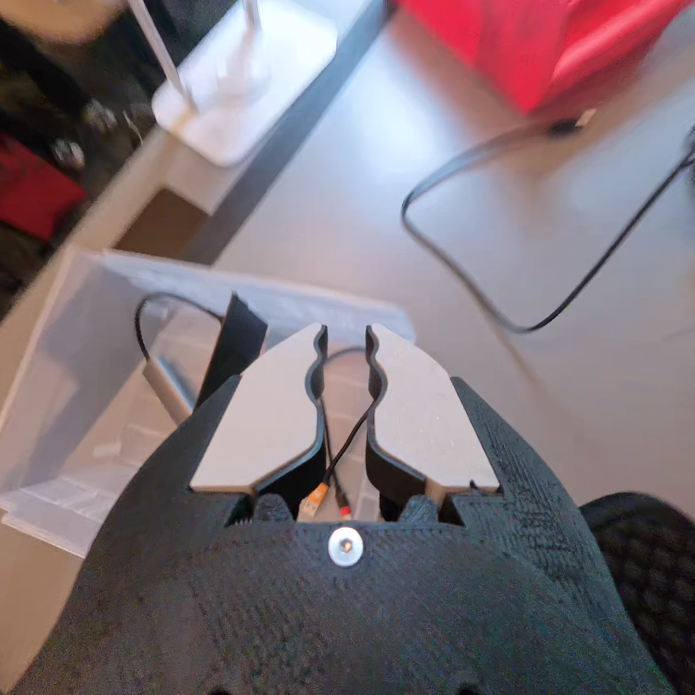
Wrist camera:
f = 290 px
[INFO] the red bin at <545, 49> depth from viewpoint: 0.248 m.
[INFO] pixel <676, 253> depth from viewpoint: 0.264 m.
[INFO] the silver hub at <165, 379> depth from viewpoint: 0.300 m.
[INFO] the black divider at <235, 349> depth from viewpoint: 0.257 m.
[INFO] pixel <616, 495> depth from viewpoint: 0.235 m.
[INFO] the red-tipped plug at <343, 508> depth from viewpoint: 0.266 m.
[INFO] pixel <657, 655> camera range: 0.204 m.
